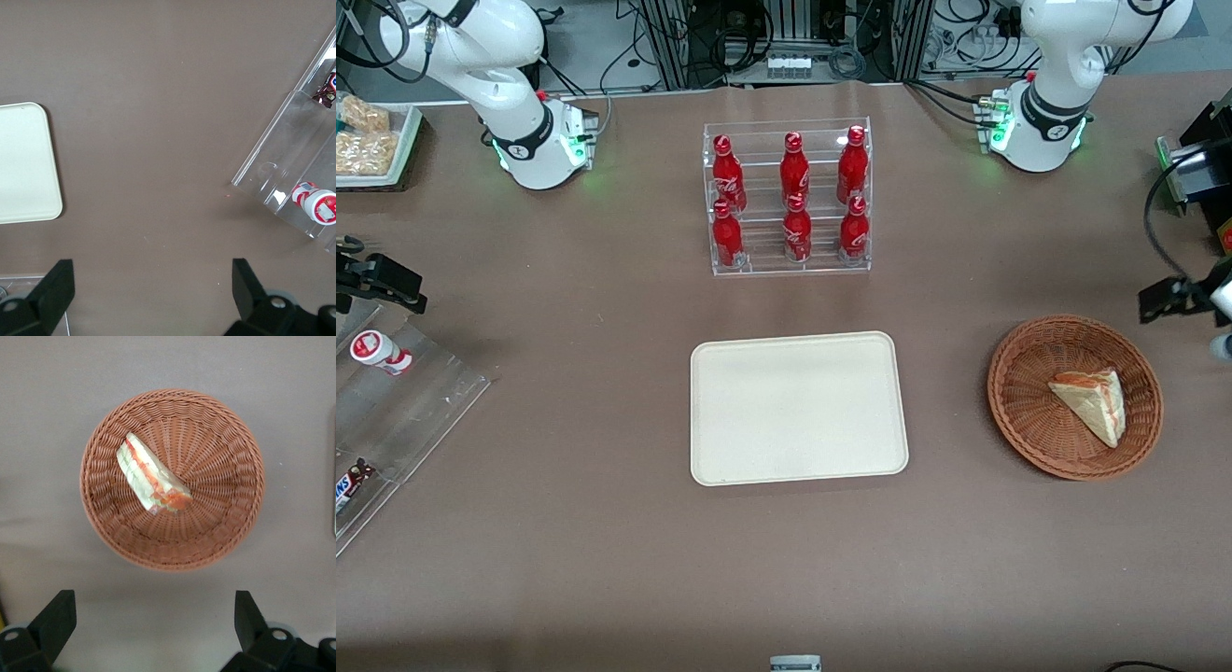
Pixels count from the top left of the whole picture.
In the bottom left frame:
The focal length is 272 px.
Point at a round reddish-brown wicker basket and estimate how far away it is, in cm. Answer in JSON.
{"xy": [232, 510], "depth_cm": 47.5}
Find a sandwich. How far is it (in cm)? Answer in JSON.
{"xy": [151, 475], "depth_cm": 38.7}
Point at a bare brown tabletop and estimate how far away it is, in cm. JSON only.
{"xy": [154, 615], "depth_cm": 56.1}
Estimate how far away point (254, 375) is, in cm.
44.1
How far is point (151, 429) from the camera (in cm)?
45.1
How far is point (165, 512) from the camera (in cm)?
48.8
